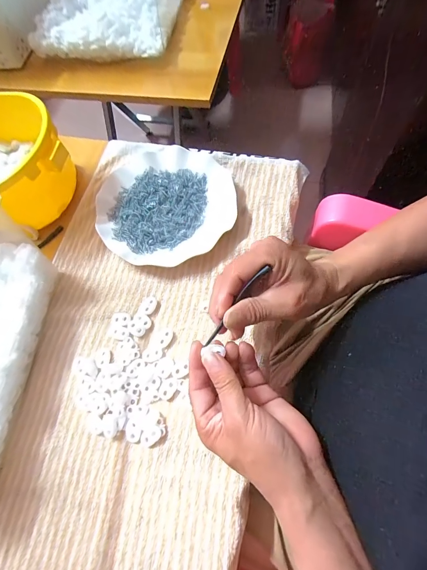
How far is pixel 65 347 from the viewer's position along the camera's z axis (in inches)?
13.53

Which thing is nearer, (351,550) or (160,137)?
(351,550)

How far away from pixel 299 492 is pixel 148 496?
5.93 inches

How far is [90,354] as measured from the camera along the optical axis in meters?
0.33

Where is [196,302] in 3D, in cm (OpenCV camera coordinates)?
(-2.0, 2.1, 34.7)

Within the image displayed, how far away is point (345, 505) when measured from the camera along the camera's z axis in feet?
0.74

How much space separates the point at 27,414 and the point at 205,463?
0.672ft

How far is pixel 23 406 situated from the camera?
0.32 m

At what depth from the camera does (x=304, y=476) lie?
21.6cm

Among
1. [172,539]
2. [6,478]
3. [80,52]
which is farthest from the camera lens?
[80,52]

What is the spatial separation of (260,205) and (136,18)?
450 mm

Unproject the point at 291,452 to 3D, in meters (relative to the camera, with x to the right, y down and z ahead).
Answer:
(0.060, 0.127, 0.219)

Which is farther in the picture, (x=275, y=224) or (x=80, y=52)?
(x=80, y=52)

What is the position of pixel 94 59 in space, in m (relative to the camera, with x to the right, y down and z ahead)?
(-0.220, -0.416, 0.534)

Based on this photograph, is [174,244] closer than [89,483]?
No

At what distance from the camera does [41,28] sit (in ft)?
1.75

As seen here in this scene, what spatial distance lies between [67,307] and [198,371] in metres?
0.20

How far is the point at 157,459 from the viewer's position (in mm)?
288

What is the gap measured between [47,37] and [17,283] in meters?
0.49

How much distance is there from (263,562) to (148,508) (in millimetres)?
135

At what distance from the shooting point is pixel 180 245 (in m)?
0.37

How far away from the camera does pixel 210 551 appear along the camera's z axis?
25.7 centimetres

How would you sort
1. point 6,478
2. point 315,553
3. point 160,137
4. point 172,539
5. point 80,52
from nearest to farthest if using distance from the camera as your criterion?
point 315,553 → point 172,539 → point 6,478 → point 80,52 → point 160,137
